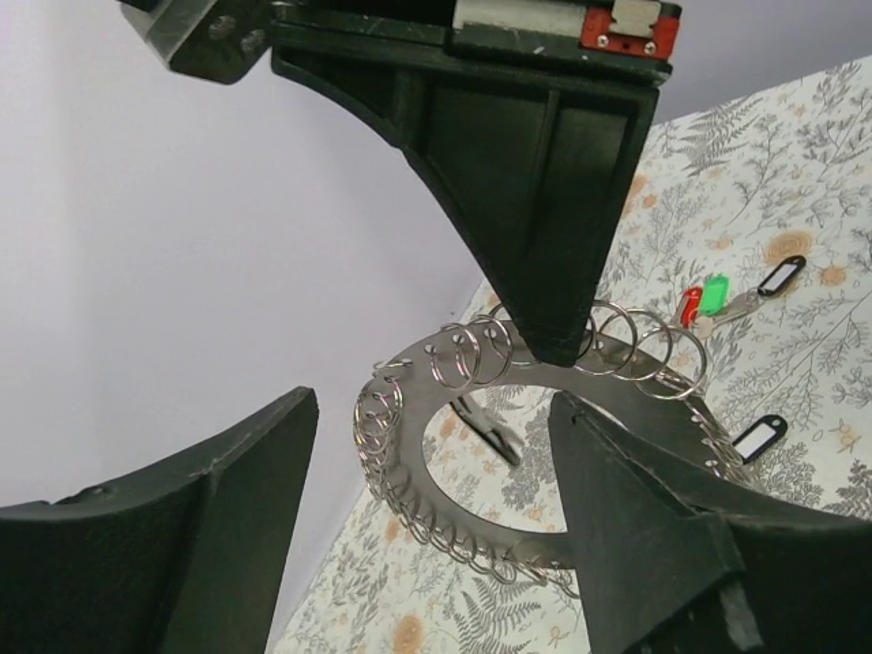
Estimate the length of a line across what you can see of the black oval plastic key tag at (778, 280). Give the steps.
Actual size: about 4.7 cm
Edge pixels: (764, 296), (801, 256)
Apparent size = sqrt((801 - 764)^2 + (296 - 256)^2) = 54 px
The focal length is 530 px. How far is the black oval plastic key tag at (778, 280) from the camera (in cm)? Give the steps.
Distance = focal length * actual size / apparent size = 530 * 4.7 / 54 = 46.1 cm
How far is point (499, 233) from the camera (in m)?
0.151
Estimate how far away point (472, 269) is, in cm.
88.9
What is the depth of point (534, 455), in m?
0.565
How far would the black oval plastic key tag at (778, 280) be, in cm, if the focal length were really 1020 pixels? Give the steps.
Distance = focal length * actual size / apparent size = 1020 * 4.7 / 54 = 88.8 cm
